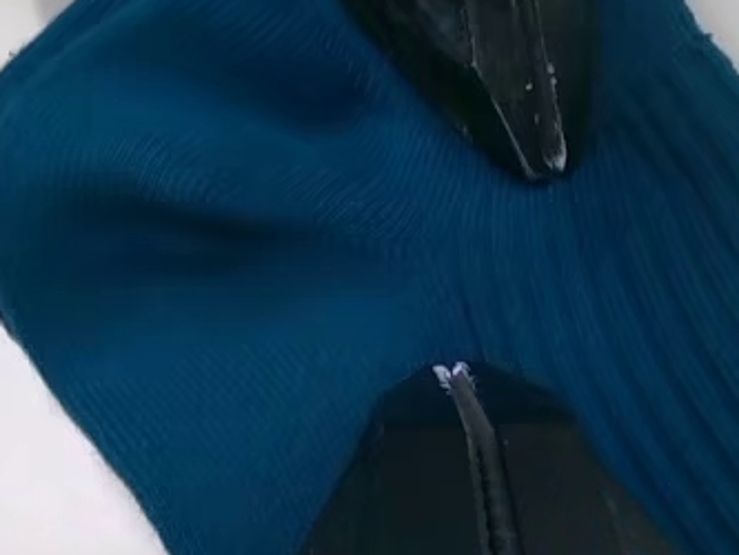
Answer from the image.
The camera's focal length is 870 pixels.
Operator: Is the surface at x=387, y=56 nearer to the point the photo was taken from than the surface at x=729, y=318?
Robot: no
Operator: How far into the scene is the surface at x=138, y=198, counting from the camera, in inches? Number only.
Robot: 4.1
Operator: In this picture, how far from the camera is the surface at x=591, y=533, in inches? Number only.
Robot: 2.6
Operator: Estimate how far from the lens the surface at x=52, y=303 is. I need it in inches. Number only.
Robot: 4.1
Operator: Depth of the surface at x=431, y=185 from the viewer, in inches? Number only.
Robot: 4.5
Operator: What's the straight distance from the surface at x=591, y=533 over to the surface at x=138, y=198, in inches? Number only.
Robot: 2.6
